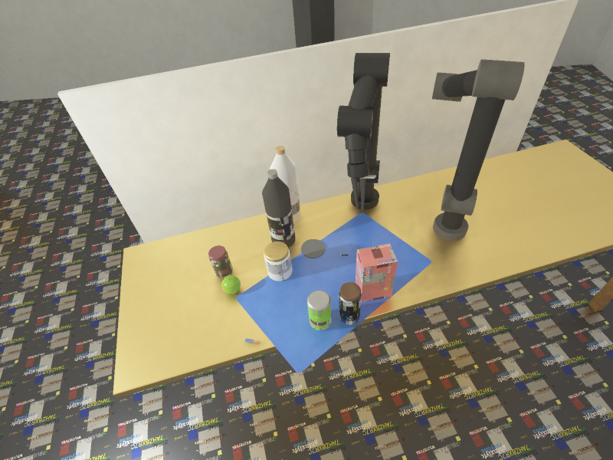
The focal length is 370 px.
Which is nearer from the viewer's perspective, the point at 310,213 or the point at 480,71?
the point at 480,71

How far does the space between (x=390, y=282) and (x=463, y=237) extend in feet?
1.25

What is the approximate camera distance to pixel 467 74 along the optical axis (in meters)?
1.05

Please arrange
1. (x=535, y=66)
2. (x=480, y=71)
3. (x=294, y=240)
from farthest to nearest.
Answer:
(x=535, y=66), (x=294, y=240), (x=480, y=71)

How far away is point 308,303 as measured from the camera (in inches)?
40.59

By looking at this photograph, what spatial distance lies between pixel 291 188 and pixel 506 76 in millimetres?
709

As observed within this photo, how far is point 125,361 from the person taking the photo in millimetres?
1079

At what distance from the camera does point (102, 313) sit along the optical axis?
7.060 feet

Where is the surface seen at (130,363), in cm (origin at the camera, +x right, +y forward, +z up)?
(-50.8, 107.3, -38.6)

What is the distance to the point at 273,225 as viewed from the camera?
1.25 metres

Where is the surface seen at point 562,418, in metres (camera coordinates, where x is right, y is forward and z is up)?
(1.121, 1.624, -0.822)

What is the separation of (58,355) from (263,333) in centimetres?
153.1

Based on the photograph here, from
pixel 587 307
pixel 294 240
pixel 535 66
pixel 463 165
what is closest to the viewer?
pixel 463 165

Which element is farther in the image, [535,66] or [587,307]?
[587,307]

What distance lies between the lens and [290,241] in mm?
1318

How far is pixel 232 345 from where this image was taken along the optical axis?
1091 mm

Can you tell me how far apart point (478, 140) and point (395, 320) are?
1.22m

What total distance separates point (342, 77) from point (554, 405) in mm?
1694

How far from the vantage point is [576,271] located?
213.6 cm

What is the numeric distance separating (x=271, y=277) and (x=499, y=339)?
4.395 feet

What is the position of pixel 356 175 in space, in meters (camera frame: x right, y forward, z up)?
(0.141, 1.046, 0.152)

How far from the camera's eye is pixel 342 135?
39.92 inches
